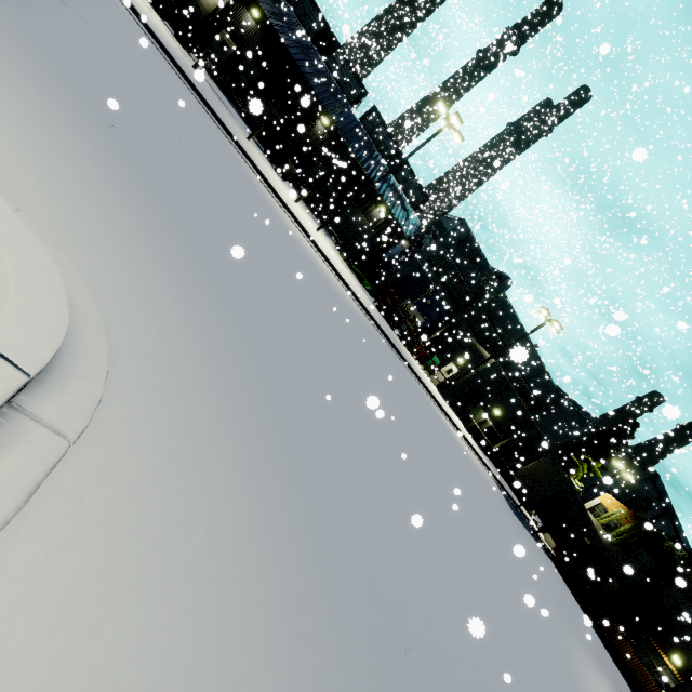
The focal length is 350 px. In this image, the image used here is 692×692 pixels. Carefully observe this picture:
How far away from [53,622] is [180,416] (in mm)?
1556

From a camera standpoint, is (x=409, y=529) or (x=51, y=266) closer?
(x=51, y=266)

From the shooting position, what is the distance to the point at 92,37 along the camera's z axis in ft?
24.1

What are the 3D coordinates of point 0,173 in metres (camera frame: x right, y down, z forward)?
(-2.89, -1.44, 2.90)

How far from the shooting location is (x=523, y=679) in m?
6.20

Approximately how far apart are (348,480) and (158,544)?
10.4 ft

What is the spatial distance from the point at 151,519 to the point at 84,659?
2.36ft

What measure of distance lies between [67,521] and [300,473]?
8.07 feet

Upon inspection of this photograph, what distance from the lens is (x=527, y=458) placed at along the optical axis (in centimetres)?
3175

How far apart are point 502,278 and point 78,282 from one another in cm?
3436

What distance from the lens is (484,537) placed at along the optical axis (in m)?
10.7

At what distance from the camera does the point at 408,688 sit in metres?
3.38

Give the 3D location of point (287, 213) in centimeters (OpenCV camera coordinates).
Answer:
(-280, -629, 1642)

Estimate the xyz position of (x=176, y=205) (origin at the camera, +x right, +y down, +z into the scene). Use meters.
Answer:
(-2.79, -2.31, 5.71)

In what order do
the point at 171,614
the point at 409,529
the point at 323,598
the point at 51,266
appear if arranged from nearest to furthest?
the point at 171,614 < the point at 51,266 < the point at 323,598 < the point at 409,529

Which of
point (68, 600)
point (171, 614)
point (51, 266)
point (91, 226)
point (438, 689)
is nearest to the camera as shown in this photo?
point (68, 600)

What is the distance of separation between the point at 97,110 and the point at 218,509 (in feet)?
20.4

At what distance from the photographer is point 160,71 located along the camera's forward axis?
11.4 m

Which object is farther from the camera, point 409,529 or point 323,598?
point 409,529

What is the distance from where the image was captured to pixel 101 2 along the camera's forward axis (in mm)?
10047

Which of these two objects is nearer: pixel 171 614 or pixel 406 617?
pixel 171 614

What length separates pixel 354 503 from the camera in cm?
473

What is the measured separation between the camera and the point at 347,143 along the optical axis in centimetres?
2759
